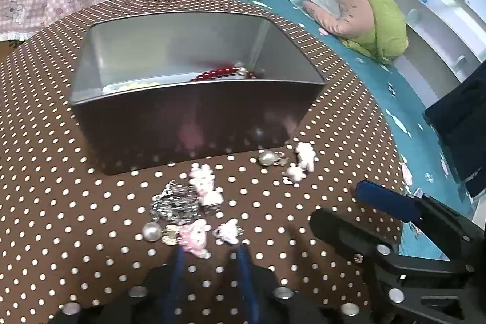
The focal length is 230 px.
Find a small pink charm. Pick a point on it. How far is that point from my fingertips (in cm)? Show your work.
Where the fingertips would meet: at (211, 252), depth: about 13.1 cm
Small pink charm: at (193, 235), depth: about 13.0 cm
Ahead = object depth - fingertip depth = 13.0 - 13.1 = -0.1 cm
Right of the fingertips: about -1.1 cm
Down from the fingertips: about -1.1 cm
Total distance = sqrt(ahead^2 + right^2 + down^2) = sqrt((-0.1)^2 + (-1.1)^2 + (-1.1)^2) = 1.6 cm
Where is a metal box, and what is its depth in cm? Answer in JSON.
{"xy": [179, 120], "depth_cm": 11.5}
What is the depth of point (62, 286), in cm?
11.0
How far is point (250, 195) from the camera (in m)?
0.152
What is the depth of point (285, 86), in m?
0.109
